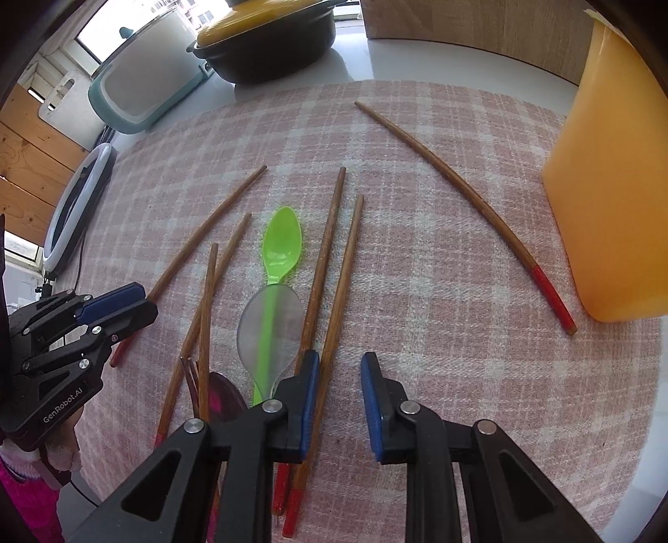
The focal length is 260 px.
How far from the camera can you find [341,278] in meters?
0.14

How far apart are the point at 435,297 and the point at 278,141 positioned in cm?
16.1

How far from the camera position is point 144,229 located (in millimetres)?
189

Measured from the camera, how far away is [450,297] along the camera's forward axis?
0.12m

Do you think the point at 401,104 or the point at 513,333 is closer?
the point at 513,333

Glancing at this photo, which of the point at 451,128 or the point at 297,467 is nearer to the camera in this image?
the point at 297,467

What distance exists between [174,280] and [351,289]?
0.438ft

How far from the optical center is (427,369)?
120 millimetres

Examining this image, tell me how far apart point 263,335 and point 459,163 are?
0.532 ft

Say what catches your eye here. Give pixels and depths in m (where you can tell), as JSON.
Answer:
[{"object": "green spoon", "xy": [281, 244], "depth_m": 0.145}, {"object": "clear spoon", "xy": [269, 330]}, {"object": "separate curved-looking chopstick", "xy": [468, 196], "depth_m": 0.131}, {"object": "yellow container", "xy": [610, 201]}, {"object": "dark metal spoon", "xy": [226, 397], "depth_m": 0.123}]

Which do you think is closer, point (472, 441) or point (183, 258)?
point (472, 441)

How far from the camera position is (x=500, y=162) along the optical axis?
0.440 ft

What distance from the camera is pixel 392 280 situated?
133 millimetres

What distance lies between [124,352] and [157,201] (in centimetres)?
14.5

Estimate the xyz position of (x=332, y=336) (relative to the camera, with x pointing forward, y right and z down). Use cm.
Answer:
(13.2, -0.2, 2.4)

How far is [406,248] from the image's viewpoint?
0.14m

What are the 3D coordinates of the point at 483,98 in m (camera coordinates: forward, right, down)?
(0.148, 0.127, -0.167)

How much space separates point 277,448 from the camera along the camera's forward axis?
64 millimetres
